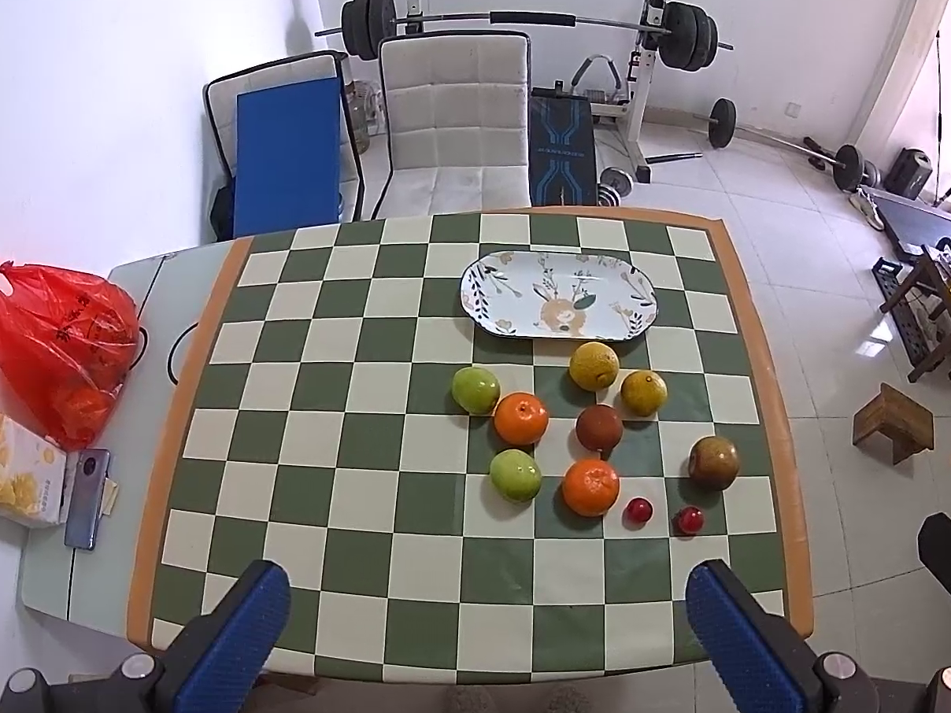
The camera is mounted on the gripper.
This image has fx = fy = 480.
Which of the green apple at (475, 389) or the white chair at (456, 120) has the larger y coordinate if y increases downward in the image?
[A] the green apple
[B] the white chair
[A] the green apple

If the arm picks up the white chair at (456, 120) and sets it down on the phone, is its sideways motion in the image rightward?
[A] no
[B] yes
[A] no

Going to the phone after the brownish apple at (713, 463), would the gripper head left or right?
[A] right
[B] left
[B] left

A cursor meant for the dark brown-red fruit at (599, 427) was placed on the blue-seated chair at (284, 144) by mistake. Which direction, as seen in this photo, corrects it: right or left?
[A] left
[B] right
[B] right

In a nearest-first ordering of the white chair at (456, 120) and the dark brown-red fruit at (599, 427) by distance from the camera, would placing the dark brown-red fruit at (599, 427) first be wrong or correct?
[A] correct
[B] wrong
[A] correct

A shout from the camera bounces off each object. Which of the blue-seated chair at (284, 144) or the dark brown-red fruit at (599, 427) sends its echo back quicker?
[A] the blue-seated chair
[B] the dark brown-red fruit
[B] the dark brown-red fruit

